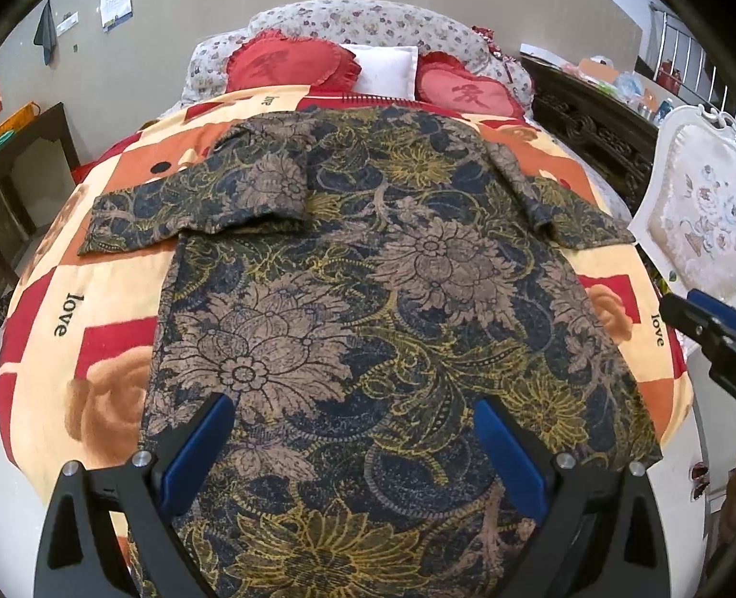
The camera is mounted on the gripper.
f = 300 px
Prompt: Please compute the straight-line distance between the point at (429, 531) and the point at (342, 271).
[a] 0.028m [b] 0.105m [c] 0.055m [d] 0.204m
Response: d

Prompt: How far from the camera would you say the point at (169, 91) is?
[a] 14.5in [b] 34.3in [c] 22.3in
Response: b

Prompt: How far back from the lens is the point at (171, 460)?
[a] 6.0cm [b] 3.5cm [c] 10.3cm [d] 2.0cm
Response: a

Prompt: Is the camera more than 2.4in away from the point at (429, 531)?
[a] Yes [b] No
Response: a

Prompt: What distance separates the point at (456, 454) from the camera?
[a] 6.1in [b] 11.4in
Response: a

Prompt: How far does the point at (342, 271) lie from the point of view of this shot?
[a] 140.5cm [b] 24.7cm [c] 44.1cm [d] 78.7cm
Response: b

